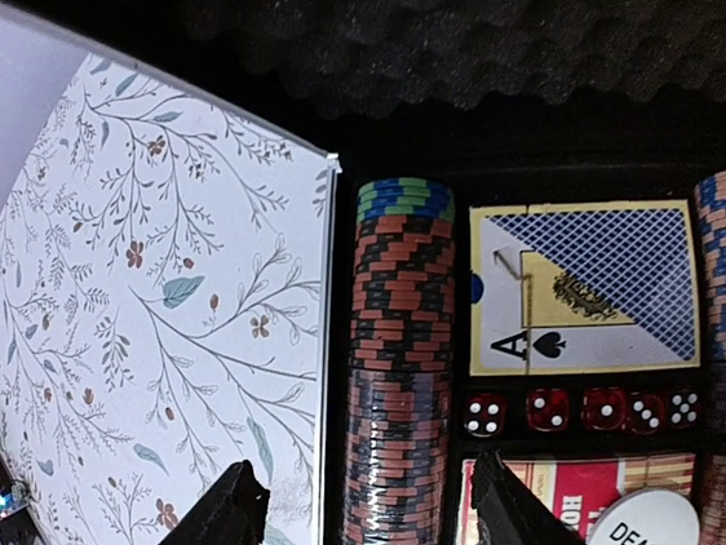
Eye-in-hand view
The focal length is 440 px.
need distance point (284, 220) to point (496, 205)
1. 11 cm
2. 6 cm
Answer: 1. 11 cm
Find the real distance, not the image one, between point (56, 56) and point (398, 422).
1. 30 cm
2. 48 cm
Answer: 2. 48 cm
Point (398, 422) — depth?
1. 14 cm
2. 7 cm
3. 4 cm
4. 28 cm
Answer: 1. 14 cm
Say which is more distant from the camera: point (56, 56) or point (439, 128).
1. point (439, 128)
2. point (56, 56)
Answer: 2. point (56, 56)
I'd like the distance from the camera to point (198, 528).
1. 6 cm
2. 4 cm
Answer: 1. 6 cm
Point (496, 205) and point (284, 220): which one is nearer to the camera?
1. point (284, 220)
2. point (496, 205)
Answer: 2. point (496, 205)
